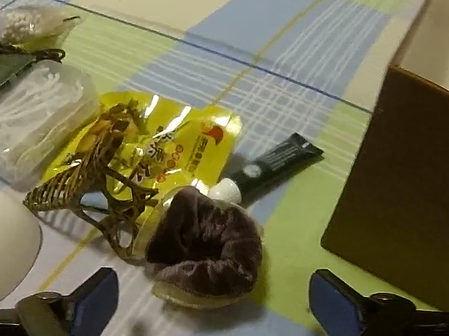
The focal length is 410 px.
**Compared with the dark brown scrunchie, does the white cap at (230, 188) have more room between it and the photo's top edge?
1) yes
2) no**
2) no

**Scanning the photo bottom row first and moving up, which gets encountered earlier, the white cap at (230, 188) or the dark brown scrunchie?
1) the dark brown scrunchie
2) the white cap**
1) the dark brown scrunchie

